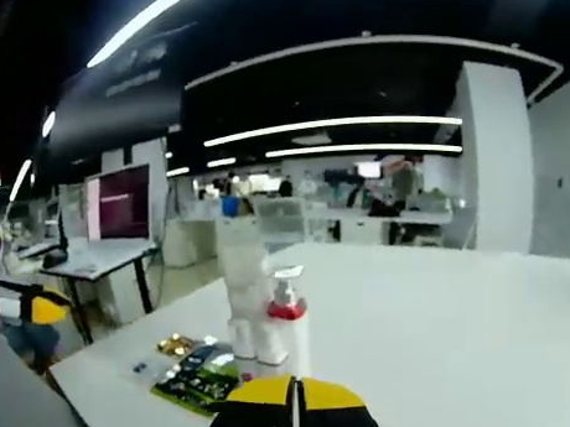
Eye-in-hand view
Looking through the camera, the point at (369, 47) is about 9.0 ft away.
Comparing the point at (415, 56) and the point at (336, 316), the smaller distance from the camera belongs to the point at (336, 316).
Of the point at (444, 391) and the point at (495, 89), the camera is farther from the point at (495, 89).
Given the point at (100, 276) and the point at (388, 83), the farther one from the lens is the point at (388, 83).
